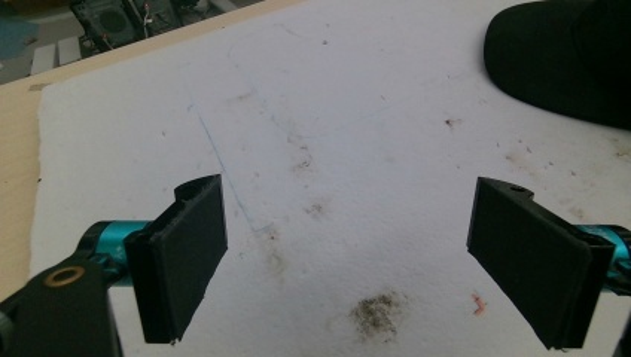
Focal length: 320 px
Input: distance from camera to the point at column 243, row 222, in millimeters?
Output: 212 millimeters.
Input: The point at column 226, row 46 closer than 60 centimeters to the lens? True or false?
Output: True.
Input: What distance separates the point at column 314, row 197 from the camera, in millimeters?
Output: 220 millimeters.
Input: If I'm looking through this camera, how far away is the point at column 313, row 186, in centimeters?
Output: 22.6 centimeters.
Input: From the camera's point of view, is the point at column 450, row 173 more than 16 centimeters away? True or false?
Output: True.
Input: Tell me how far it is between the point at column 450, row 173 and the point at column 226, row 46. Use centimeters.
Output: 26.2 centimeters.
